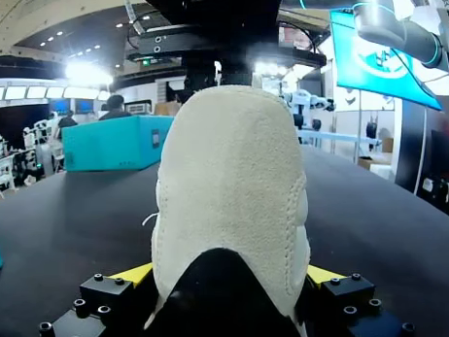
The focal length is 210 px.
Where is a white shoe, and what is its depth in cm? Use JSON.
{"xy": [231, 185], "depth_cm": 7.2}
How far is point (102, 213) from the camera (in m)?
0.251
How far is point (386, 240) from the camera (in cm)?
18.1
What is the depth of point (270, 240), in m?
0.070
